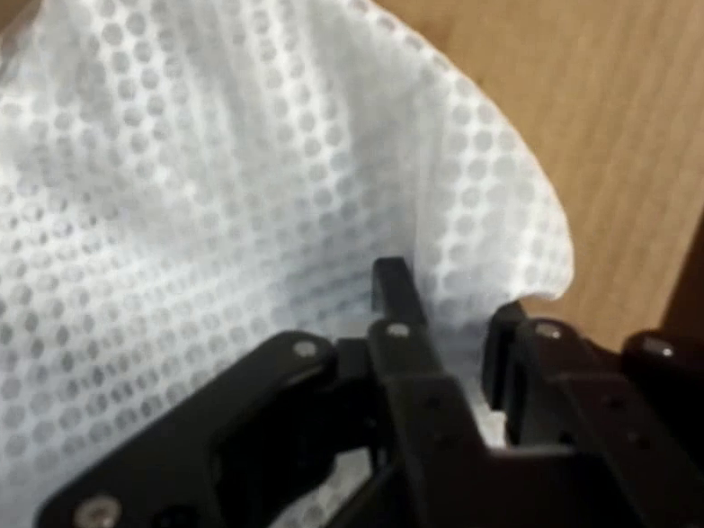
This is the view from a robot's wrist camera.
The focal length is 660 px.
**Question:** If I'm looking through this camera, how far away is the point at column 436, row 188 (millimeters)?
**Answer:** The estimated depth of the point at column 436, row 188 from the camera is 147 millimeters.

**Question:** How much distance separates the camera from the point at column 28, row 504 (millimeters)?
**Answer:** In this image, the depth of the point at column 28, row 504 is roughly 150 millimeters.

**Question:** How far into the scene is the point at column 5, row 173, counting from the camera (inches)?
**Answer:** The range from the camera to the point at column 5, row 173 is 5.9 inches.

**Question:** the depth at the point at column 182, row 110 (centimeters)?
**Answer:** The point at column 182, row 110 is at a depth of 15.4 centimeters.

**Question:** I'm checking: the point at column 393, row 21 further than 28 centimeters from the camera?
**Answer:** No

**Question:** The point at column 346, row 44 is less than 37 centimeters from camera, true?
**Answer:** Yes

